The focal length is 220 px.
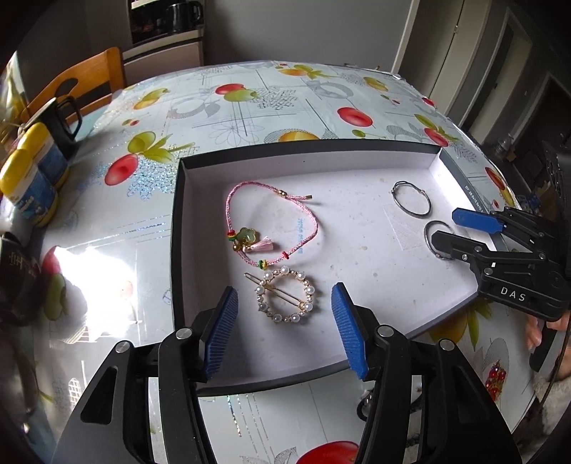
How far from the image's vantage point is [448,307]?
0.492 feet

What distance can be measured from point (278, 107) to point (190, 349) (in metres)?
0.311

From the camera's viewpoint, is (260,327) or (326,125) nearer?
(260,327)

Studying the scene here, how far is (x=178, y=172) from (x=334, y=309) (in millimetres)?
146

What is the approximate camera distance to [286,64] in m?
0.401

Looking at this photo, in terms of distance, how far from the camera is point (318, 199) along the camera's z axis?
0.193 metres

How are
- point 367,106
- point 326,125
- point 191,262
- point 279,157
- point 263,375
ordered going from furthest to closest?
point 367,106
point 326,125
point 279,157
point 191,262
point 263,375

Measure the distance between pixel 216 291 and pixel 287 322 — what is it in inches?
2.13

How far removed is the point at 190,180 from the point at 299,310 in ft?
0.456

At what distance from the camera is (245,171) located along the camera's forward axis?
18.7 cm

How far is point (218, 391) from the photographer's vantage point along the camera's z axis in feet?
0.279

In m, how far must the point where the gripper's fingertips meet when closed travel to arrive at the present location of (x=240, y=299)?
0.036

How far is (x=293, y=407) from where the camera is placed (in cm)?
11.3

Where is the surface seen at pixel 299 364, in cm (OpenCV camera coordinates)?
(0.9, 8.5, 12.8)

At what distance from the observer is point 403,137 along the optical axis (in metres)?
0.276

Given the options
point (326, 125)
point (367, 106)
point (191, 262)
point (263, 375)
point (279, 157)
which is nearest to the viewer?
point (263, 375)

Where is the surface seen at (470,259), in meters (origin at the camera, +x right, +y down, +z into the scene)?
(0.145, 0.018, 0.127)

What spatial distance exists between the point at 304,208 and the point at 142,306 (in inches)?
6.13

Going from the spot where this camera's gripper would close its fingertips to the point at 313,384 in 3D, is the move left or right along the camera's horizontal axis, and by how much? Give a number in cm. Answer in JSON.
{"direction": "right", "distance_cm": 1.9}

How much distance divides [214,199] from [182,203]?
3.7 cm

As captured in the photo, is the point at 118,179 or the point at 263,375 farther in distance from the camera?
the point at 118,179

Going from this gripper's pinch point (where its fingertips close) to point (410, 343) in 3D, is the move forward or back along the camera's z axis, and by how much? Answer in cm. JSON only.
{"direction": "back", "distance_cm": 5.9}

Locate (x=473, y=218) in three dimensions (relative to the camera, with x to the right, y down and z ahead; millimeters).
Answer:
(190, -18, 162)

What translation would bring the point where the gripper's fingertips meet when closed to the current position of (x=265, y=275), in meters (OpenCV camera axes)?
(-0.014, -0.008, 0.021)

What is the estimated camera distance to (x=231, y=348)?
12.9 cm

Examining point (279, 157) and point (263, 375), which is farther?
point (279, 157)

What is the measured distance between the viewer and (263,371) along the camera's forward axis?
0.406 feet
